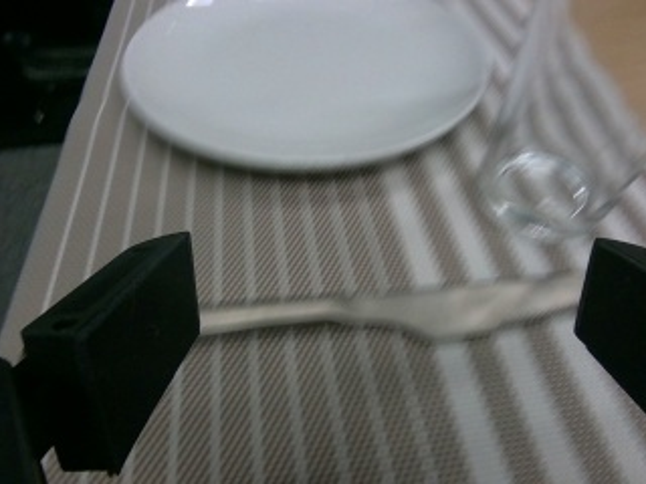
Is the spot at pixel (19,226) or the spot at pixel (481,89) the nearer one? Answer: the spot at pixel (481,89)
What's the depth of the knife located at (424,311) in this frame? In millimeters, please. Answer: 162 millimetres
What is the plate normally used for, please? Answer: Serving food
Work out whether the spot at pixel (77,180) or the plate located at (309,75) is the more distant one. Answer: the plate located at (309,75)
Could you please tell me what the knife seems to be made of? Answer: It seems to be made of metal.
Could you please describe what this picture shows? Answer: A table knife lies on a striped cloth between two black gripper fingers, with a white plate and a clear glass behind it.
